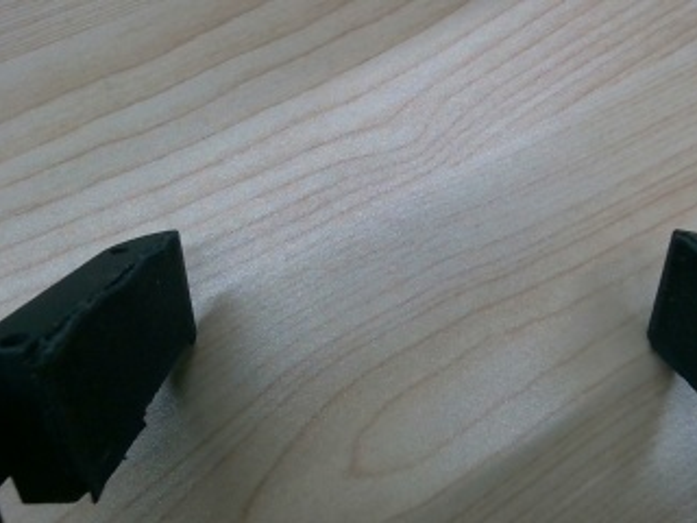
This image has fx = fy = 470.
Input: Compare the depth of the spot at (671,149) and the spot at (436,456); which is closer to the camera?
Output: the spot at (436,456)
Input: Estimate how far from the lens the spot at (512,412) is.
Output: 3.5 inches
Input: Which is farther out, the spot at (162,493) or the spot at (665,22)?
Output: the spot at (665,22)
